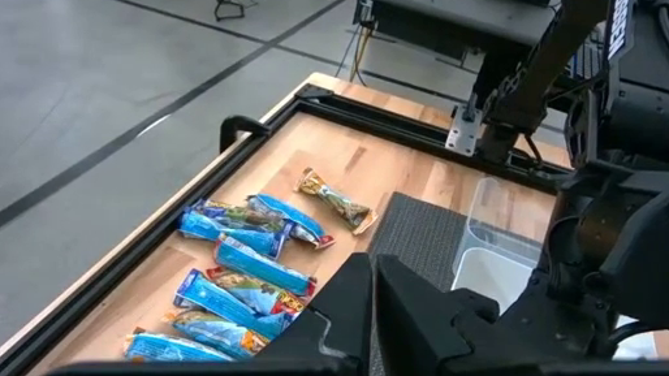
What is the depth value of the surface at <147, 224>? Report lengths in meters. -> 0.51 m
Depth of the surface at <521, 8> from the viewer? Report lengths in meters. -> 1.07 m
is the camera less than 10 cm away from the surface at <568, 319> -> no
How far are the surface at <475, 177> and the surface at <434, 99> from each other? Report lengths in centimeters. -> 221 cm
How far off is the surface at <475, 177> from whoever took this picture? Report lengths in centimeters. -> 72 cm
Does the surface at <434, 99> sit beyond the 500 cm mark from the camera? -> no
